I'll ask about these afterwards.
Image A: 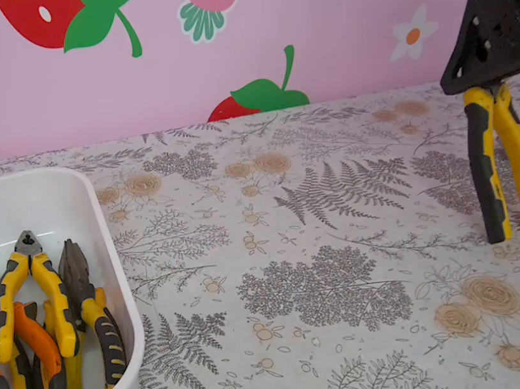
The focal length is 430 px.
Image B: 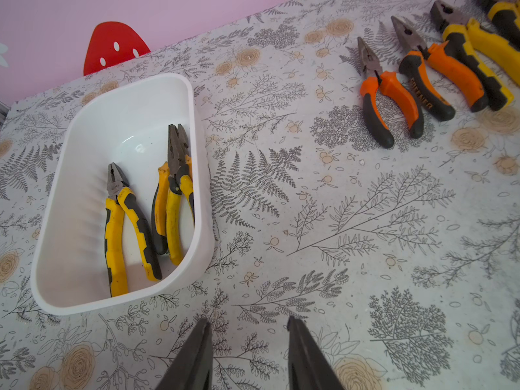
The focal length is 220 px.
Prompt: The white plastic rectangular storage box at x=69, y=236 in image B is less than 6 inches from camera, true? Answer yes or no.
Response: No

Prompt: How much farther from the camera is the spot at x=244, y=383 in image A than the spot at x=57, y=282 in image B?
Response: 3.3 inches

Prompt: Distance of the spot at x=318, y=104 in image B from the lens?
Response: 11.1 inches

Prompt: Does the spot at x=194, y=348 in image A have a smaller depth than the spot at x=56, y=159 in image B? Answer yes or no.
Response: Yes

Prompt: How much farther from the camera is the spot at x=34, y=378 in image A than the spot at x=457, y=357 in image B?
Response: 3.3 inches

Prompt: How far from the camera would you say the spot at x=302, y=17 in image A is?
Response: 22.7 inches

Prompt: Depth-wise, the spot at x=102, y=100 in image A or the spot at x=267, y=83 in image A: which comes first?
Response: The spot at x=102, y=100 in image A

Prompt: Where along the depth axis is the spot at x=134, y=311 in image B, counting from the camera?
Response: 8.7 inches

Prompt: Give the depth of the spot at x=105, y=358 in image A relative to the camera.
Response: 9.1 inches

